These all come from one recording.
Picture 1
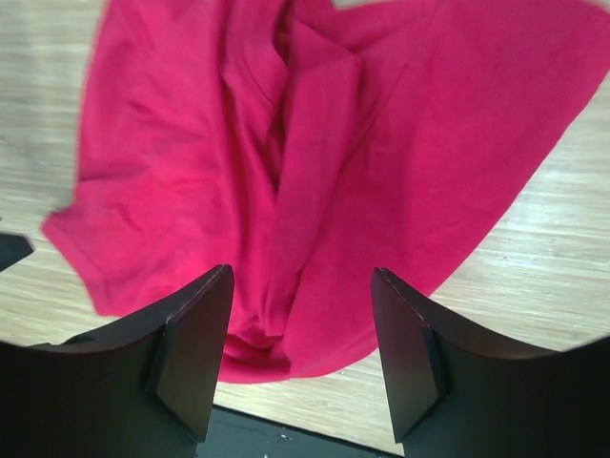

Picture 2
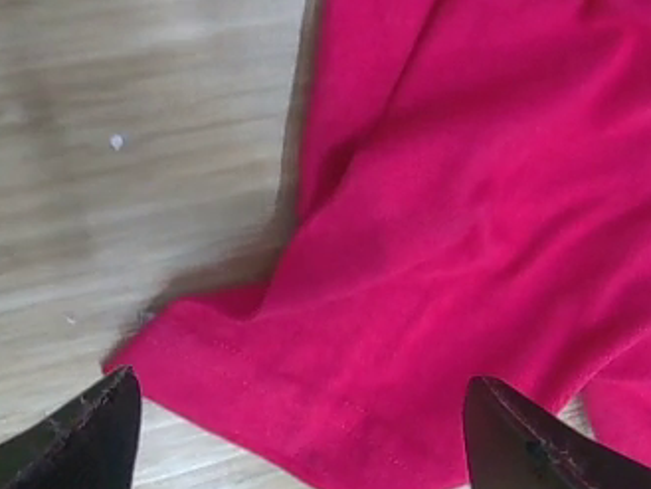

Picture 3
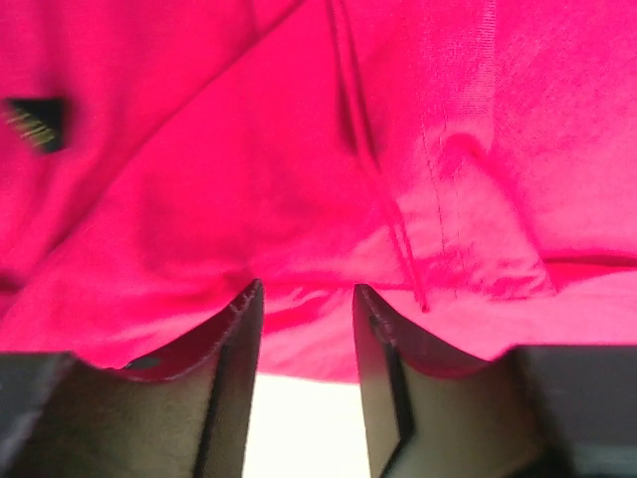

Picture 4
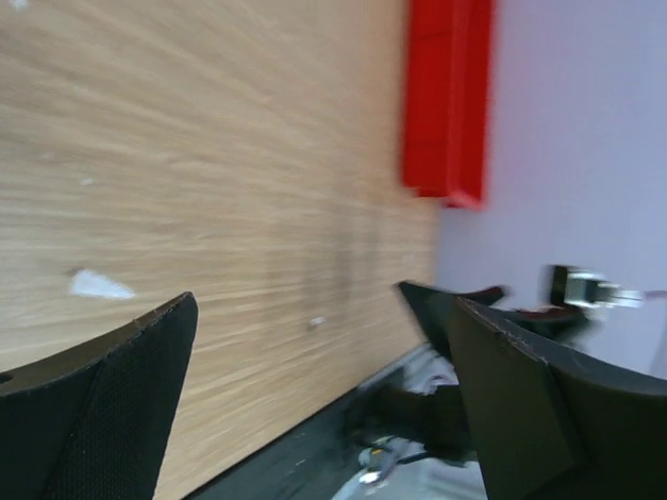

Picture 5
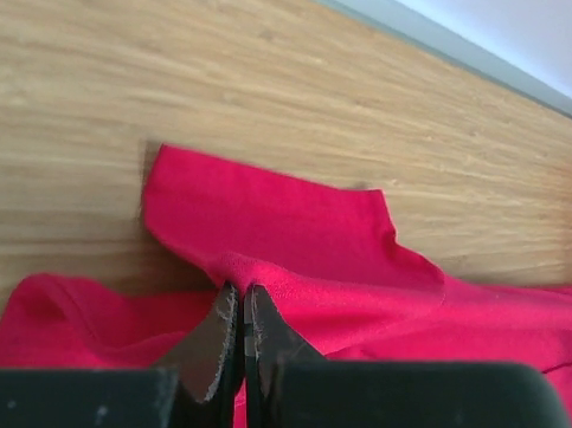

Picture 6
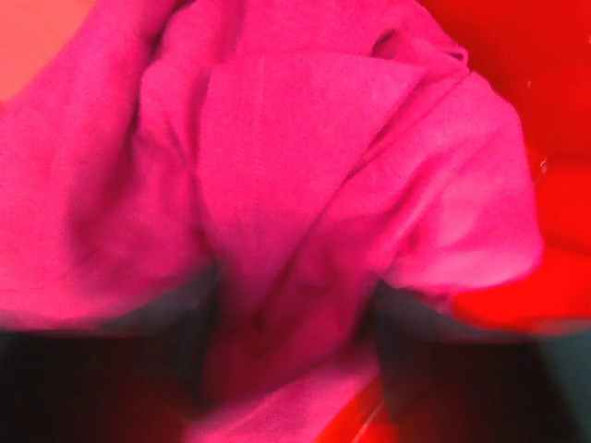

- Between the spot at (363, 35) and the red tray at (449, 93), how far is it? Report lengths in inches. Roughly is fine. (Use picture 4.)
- approx 6in
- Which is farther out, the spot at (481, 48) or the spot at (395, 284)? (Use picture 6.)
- The spot at (481, 48), it's more distant.
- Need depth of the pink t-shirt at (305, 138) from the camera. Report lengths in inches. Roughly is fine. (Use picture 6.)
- It's about 4in away.
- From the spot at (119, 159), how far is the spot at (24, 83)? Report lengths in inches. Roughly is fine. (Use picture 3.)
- Around 1in, point to point.
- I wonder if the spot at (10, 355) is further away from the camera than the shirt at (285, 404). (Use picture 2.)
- No
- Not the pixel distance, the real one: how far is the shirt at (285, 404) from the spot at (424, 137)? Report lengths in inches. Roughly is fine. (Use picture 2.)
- My estimate is 3in.
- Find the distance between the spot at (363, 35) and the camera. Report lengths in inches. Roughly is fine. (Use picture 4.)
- Its depth is about 19in.
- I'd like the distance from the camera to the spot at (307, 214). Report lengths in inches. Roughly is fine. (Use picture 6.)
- 4in or so.
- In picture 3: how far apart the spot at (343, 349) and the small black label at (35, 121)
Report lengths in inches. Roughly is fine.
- 6in or so.
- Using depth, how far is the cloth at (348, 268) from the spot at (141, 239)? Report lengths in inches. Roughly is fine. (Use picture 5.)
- Around 5in, point to point.
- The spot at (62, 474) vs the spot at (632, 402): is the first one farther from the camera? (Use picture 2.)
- No
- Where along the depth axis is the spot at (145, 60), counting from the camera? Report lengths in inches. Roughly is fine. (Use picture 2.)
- Roughly 6in from the viewpoint.
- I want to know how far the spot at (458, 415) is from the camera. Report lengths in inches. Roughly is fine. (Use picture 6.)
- Depth: 2in.
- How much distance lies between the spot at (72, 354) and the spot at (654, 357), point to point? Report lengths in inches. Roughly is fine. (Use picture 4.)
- Roughly 33in.
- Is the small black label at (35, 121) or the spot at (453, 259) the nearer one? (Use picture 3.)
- I'd say the small black label at (35, 121).
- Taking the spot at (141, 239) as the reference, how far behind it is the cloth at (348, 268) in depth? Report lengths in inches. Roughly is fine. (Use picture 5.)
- Roughly 3in farther from the camera.
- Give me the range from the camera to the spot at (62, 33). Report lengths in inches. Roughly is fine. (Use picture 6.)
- The depth is 6in.
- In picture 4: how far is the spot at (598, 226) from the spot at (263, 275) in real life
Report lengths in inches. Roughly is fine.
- 25in or so.
